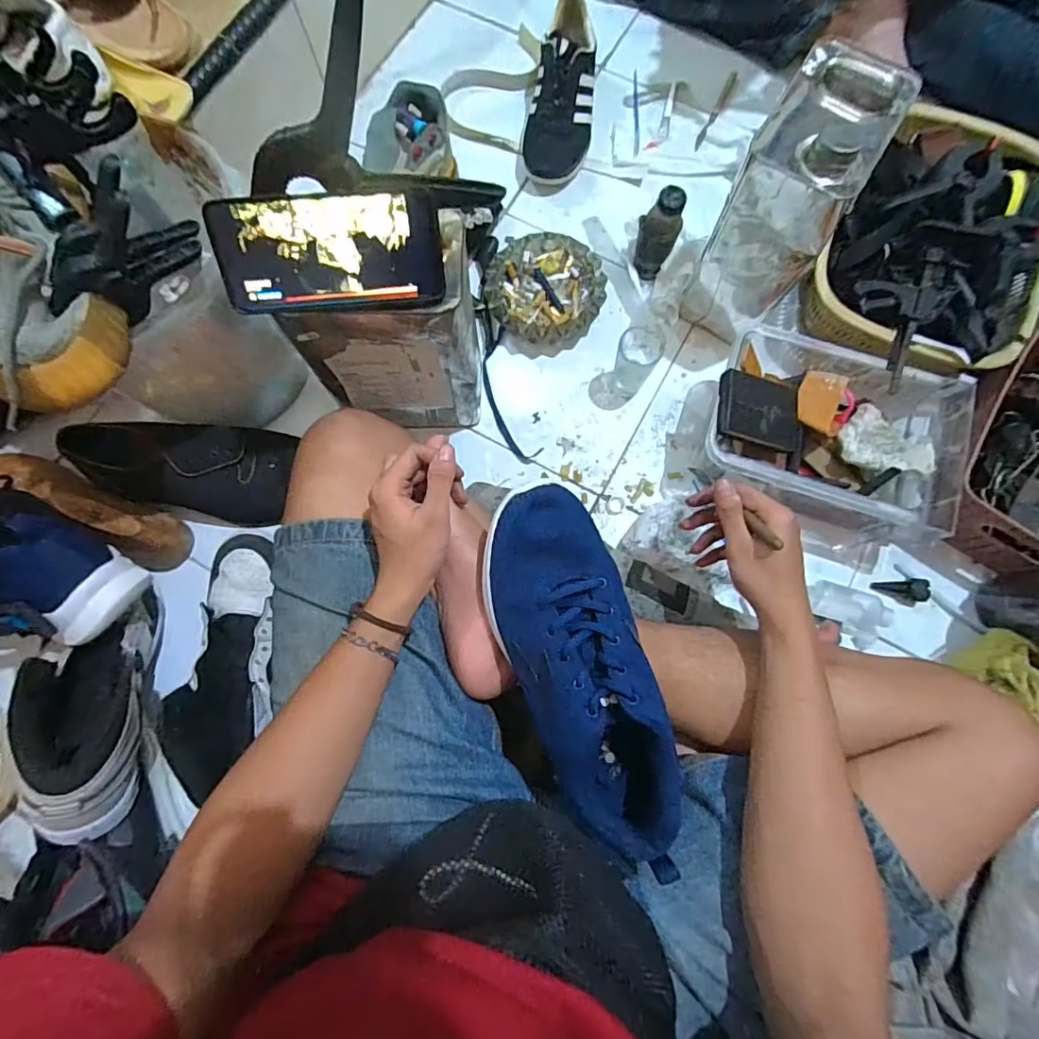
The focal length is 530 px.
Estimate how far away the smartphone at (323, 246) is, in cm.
40.9
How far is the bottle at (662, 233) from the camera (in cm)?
64.2
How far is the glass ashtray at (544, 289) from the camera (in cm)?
67.1
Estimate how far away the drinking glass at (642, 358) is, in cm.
62.8
